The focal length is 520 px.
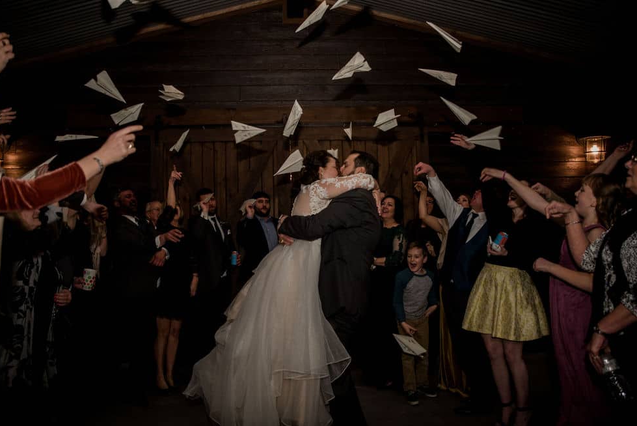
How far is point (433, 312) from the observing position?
4.84 m

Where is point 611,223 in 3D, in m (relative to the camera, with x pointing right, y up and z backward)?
(1.56, -0.06, -2.77)

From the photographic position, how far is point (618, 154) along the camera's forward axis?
3.31 metres

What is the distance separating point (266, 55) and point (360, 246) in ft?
16.1

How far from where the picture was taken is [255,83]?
23.3 feet

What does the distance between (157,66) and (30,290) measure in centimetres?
436

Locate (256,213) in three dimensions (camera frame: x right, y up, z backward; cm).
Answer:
(-70, -1, -588)

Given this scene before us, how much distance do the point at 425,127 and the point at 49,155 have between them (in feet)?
16.8

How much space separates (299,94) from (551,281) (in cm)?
479

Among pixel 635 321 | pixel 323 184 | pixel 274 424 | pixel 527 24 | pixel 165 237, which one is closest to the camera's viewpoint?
pixel 635 321

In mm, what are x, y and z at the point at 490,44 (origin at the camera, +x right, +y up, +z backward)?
(2403, 2354, -7267)

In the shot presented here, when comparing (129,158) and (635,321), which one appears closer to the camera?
(635,321)

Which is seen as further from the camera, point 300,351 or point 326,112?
point 326,112

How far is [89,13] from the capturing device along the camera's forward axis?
6115 millimetres

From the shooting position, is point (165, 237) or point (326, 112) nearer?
point (165, 237)

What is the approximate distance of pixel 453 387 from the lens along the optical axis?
14.7 feet

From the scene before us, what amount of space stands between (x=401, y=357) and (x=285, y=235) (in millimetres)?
2019

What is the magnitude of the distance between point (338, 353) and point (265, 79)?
5.05 m

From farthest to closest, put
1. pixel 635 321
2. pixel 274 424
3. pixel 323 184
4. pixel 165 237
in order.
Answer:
pixel 165 237 > pixel 323 184 > pixel 274 424 > pixel 635 321

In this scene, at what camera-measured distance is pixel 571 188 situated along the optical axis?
24.3 ft

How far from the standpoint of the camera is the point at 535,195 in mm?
3006

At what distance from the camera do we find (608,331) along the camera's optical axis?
2.08 metres

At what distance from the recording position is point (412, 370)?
14.0 feet
